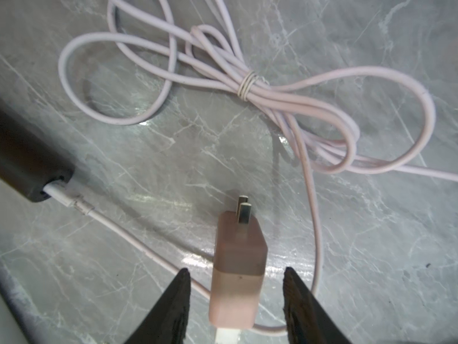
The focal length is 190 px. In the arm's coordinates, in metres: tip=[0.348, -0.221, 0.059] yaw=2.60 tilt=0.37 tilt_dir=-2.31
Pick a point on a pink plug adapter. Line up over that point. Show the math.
Pink plug adapter: at (239, 253)
Where the gripper would land: (238, 276)
Error right in the picture ≈ 0.001 m
Error up in the picture ≈ 0.010 m
Picture right, in the arm's axes = (cos(yaw), sin(yaw)) = (cos(2.60), sin(2.60)) = (-0.857, 0.516)
Picture up, in the arm's axes = (-sin(yaw), cos(yaw)) = (-0.516, -0.857)
Move = error right · picture right + error up · picture up = 0.001 · (-0.857, 0.516) + 0.010 · (-0.516, -0.857) = (-0.006, -0.008) m
New position = tip + move = (0.348, -0.221) + (-0.006, -0.008) = (0.342, -0.229) m
Distance to move = √((-0.006)² + (-0.008)²) = 0.010 m
Lined up before moving (within 0.02 m)? 0.010 < 0.02, so yes
